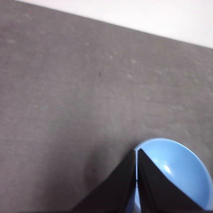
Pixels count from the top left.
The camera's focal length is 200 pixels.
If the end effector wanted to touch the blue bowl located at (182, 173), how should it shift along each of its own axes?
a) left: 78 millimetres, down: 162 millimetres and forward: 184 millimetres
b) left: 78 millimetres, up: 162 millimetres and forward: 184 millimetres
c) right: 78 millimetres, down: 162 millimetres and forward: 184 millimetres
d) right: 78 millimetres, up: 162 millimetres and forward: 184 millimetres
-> c
